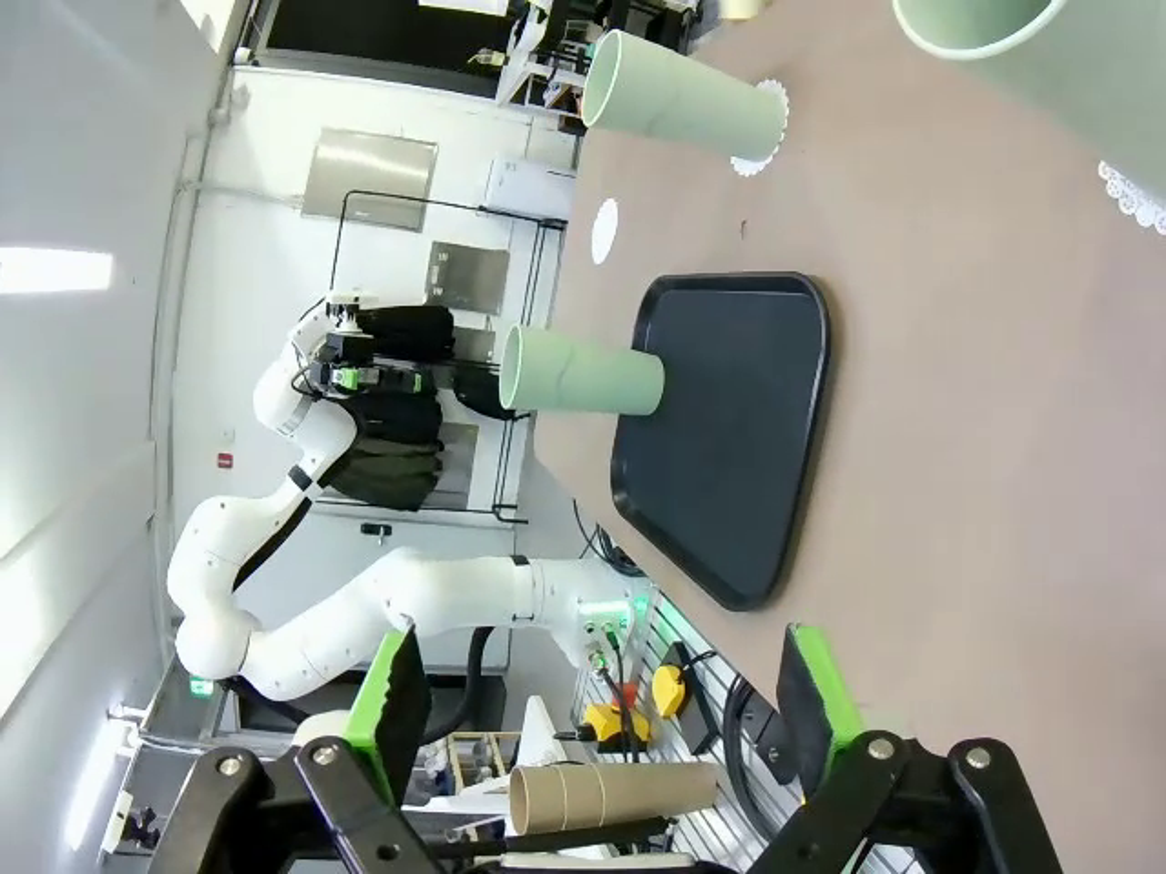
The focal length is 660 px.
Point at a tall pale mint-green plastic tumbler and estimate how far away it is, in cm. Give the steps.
Pixel: (552, 372)
Endpoints: (502, 366), (664, 376)
Size in pixels = sqrt((664 - 502)**2 + (376 - 366)**2) = 162 px
True size ~ 16.8 cm
Distance from the camera = focal length * true size / size in pixels = 660 * 16.8 / 162 = 68.4 cm
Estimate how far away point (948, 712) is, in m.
0.304
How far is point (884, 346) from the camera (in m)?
0.384
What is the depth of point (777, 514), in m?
0.480
